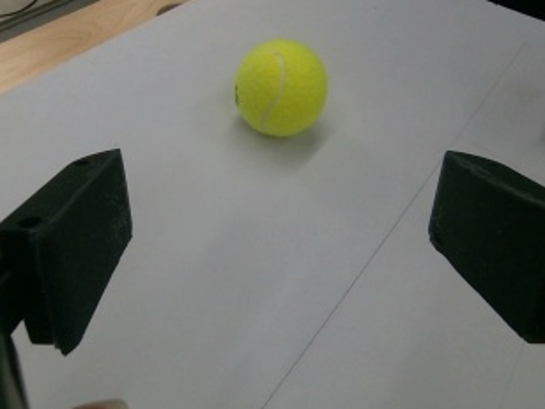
distance from the point at (508, 303) to the point at (386, 110), in cm? Round it. Answer in a sentence.
Answer: I'd say 27 cm.
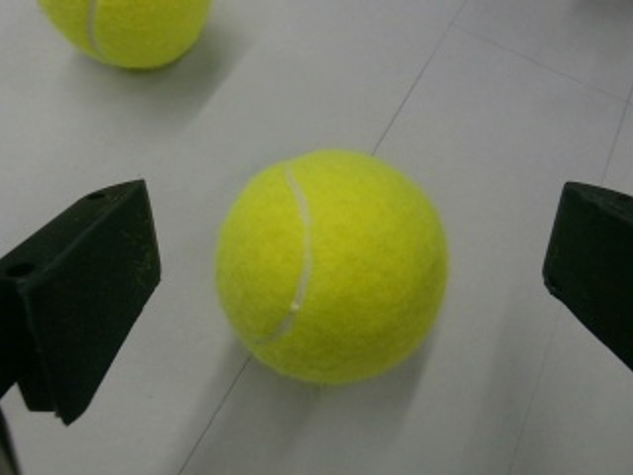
distance from the point at (283, 220) to the point at (6, 339), in cm? Round it. Answer in a sentence.
Answer: I'd say 6 cm.
